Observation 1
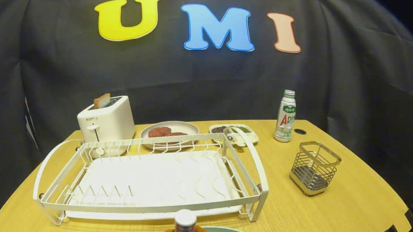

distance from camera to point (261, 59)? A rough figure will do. The picture puts point (261, 59) at a depth of 91 cm.
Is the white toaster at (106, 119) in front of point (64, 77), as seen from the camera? Yes.
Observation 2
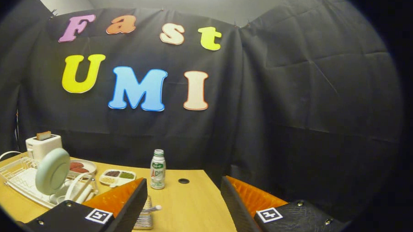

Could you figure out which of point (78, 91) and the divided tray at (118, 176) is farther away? Comparing how far point (78, 91) and the divided tray at (118, 176) are from the camera, the farther is point (78, 91).
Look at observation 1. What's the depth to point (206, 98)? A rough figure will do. The camera sees point (206, 98) at a depth of 90 cm.
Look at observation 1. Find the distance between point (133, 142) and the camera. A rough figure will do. Along the camera's viewing axis, point (133, 142) is 43 cm out.
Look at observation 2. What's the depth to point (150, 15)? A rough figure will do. Relative to the camera, point (150, 15) sits at a depth of 84 cm.
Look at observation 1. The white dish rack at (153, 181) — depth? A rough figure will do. The range from the camera to the white dish rack at (153, 181) is 37 cm.
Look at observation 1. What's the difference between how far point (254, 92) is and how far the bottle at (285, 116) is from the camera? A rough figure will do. The front-to-back separation from the bottle at (285, 116) back to point (254, 92) is 37 cm.
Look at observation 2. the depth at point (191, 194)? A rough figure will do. From the lens, point (191, 194) is about 50 cm away.
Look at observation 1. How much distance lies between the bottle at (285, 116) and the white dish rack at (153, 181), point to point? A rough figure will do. The segment joining the bottle at (285, 116) and the white dish rack at (153, 181) has a length of 46 cm.
